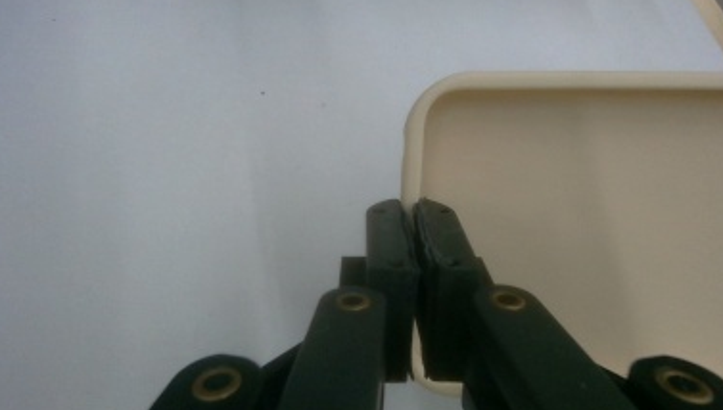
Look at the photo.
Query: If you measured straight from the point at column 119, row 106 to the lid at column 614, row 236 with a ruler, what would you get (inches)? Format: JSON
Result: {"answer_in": 7.4}
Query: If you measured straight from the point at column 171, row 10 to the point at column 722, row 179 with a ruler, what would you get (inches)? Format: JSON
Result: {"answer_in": 8.8}
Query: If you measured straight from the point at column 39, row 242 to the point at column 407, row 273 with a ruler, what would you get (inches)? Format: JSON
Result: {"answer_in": 5.5}
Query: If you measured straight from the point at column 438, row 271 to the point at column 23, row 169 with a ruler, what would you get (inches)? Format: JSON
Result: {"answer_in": 6.4}
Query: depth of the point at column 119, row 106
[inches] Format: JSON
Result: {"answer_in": 6.9}
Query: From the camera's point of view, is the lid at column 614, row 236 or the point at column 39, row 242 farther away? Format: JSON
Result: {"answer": "point at column 39, row 242"}
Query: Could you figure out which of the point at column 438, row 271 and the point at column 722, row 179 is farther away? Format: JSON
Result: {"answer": "point at column 722, row 179"}
